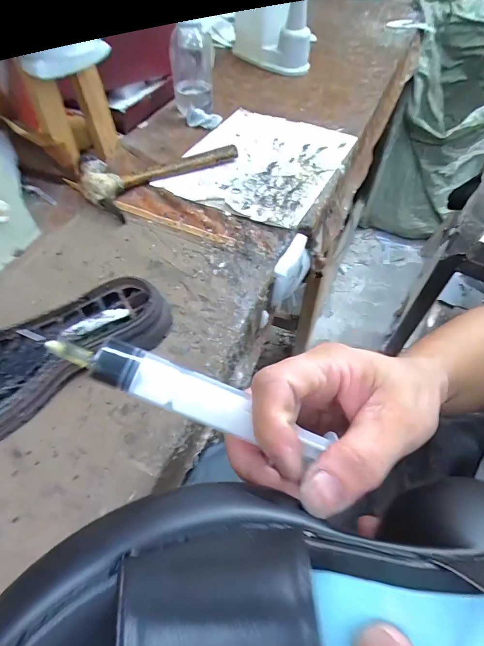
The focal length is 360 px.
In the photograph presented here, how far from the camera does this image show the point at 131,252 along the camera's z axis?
0.459 m

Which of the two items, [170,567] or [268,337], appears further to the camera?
[268,337]

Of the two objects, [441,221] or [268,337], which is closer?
[268,337]

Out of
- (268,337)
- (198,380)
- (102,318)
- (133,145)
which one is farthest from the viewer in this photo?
(268,337)

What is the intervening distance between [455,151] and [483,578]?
1482mm

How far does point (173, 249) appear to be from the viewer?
46.4cm

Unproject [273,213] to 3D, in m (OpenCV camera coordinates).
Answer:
(0.043, -0.151, 0.489)

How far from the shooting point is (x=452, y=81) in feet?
4.383

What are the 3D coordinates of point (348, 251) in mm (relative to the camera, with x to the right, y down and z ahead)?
(440, -296, 1465)

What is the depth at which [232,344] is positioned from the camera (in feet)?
1.243

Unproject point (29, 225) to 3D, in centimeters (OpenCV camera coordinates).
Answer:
(-27.8, -12.7, 46.4)

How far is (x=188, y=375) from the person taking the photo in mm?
169

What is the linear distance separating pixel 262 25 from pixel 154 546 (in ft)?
3.619

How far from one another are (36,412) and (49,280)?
6.97 inches

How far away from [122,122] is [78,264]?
0.346m

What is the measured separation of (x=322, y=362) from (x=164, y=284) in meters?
0.298

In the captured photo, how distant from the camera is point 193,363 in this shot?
1.175 ft

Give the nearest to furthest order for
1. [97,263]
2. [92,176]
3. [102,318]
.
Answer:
[102,318], [97,263], [92,176]

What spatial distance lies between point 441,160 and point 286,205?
108.3cm

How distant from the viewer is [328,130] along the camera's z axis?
2.033 feet

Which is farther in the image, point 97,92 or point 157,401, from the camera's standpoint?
point 97,92

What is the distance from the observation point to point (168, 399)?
0.529ft

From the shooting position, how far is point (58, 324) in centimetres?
36.9
